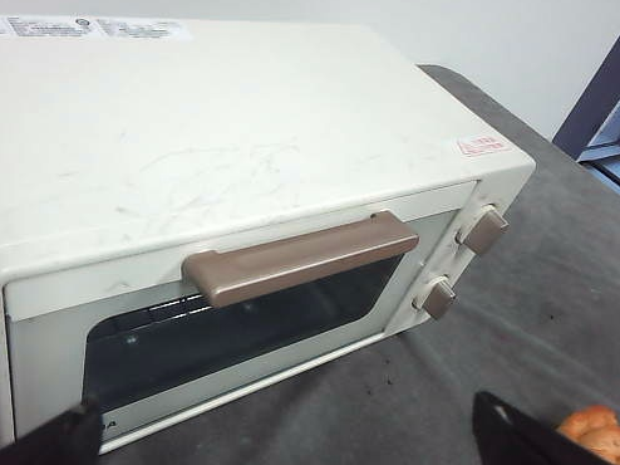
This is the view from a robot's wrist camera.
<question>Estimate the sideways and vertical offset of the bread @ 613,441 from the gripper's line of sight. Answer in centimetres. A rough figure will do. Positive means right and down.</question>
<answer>[25, 21]</answer>
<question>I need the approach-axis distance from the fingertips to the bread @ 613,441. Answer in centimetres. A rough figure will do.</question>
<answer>27</answer>
